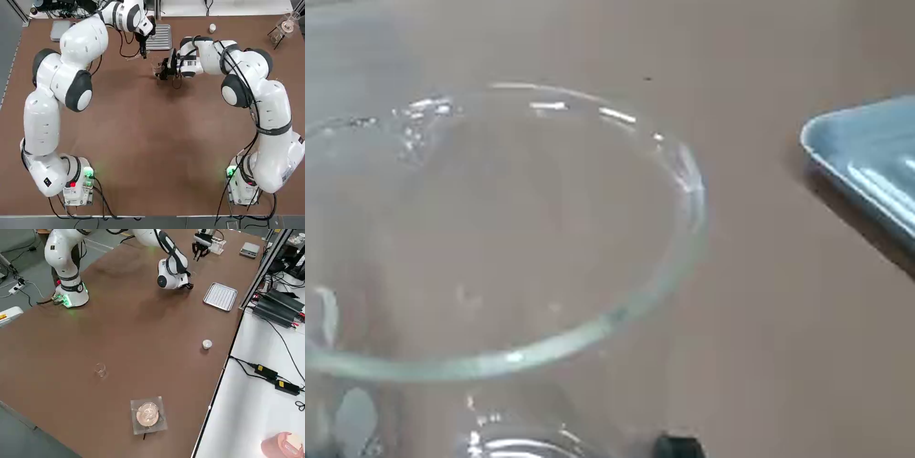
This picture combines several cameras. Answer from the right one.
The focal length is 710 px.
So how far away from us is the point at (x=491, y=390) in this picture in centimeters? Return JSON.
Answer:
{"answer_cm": 18.3}
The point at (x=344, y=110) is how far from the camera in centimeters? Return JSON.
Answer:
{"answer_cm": 35.8}
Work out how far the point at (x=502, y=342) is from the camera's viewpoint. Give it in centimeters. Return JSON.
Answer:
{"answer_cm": 20.5}
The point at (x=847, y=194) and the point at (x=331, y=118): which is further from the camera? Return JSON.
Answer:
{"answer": "point at (x=331, y=118)"}
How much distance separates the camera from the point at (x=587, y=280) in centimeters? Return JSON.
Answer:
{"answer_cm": 19.6}
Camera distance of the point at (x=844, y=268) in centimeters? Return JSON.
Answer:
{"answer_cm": 25.1}
